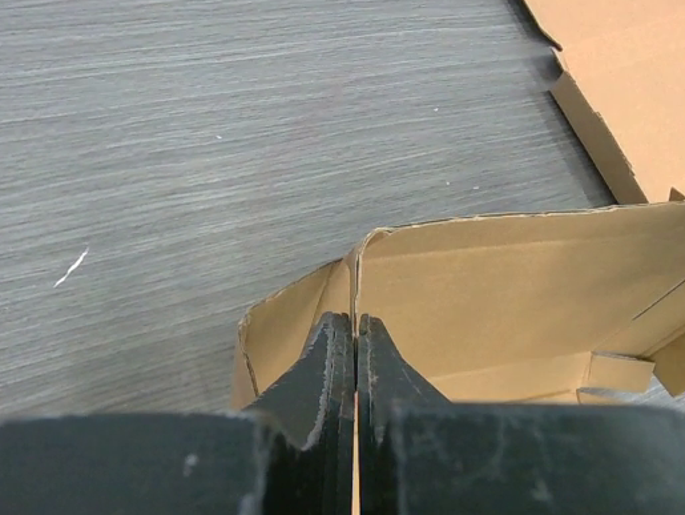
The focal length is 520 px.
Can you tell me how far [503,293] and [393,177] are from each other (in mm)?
158

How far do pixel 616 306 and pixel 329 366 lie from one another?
0.664 ft

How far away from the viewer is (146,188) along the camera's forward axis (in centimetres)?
30.3

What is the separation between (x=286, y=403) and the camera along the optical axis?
0.09 metres

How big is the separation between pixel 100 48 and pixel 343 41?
15.7 cm

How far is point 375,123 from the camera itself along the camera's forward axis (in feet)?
1.17

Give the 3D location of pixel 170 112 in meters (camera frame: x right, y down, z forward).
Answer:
(-0.103, -0.087, 0.321)

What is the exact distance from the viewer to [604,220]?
0.564ft

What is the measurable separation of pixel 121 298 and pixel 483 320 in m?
0.19

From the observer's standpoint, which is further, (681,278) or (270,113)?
(270,113)

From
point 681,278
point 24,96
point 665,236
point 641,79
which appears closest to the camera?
point 665,236

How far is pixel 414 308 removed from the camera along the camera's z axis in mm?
200

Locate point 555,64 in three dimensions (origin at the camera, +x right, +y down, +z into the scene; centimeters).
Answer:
(17.3, -15.7, 41.8)

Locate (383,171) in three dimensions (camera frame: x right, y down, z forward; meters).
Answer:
(0.028, -0.057, 0.347)

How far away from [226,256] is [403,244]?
0.17m

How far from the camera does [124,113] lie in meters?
0.31

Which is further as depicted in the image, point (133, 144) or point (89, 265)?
point (133, 144)

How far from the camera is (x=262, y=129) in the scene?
333 mm

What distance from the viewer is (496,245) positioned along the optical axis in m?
0.17

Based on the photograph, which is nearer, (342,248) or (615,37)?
(342,248)

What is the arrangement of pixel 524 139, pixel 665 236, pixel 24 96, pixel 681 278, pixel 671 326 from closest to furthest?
pixel 665 236 → pixel 681 278 → pixel 671 326 → pixel 24 96 → pixel 524 139

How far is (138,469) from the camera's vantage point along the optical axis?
1.27 inches

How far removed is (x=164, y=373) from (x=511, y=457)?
27.0cm
